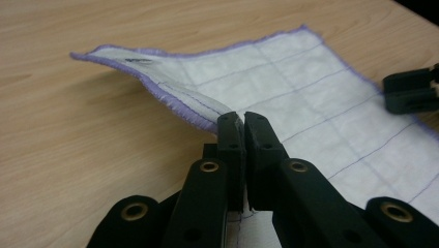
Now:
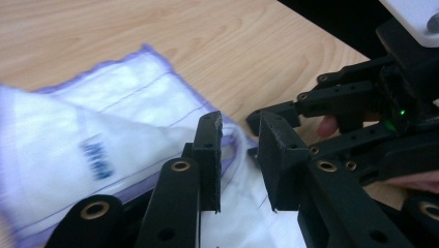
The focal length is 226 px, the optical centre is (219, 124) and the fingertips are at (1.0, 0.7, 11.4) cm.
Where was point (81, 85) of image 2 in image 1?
[267, 43]
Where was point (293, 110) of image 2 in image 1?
[429, 74]
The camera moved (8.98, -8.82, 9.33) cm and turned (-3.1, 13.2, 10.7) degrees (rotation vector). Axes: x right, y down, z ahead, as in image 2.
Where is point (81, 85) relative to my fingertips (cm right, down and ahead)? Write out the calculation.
Match in image 1: (267, 43)
Lens distortion: small
Without the rotation = (267, 43) rotated by (3.1, -13.2, -10.7) degrees = (198, 27)
Parallax in x = 198 - 81 = 117 px
Pixels from centre = 198 - 219 = -21 px
Depth = (focal length · move right - pixels from centre · move ahead) / parallax = (226 · 8.98 - (-21) · 9.33) / 117 = (2029.48 - (-195.93)) / 117 = 2225.41 / 117 = 19.0 cm
Right of the camera = (x - centre x) · depth / focal length = (81 - 219) · 19.0 / 226 = -11.6 cm
Down from the camera = (y - centre y) · depth / focal length = (85 - 124) · 19.0 / 226 = -3.3 cm
Offset = (right, down, depth) - fingertips = (-11.6, -3.3, 19.0) - (1.0, 0.7, 11.4) = (-12.6, -4.0, 7.6) cm
Would closing now pinch that exact spot? no
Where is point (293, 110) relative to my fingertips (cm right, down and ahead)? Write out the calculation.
Match in image 1: (429, 74)
Lens distortion: small
Without the rotation = (429, 74) rotated by (3.1, -13.2, -10.7) degrees = (339, 41)
Parallax in y = 41 - 110 = -69 px
Pixels from centre = 41 - 124 = -83 px
Depth = (focal length · move down - pixels from centre · move ahead) / parallax = (226 · (-8.82) - (-83) · 9.33) / (-69) = (-1993.32 - (-774.39)) / (-69) = -1218.93 / (-69) = 17.7 cm
Right of the camera = (x - centre x) · depth / focal length = (293 - 219) · 17.7 / 226 = 5.8 cm
Down from the camera = (y - centre y) · depth / focal length = (110 - 124) · 17.7 / 226 = -1.1 cm
Offset = (right, down, depth) - fingertips = (5.8, -1.1, 17.7) - (1.0, 0.7, 11.4) = (4.8, -1.8, 6.3) cm
Would closing now pinch that exact spot? no
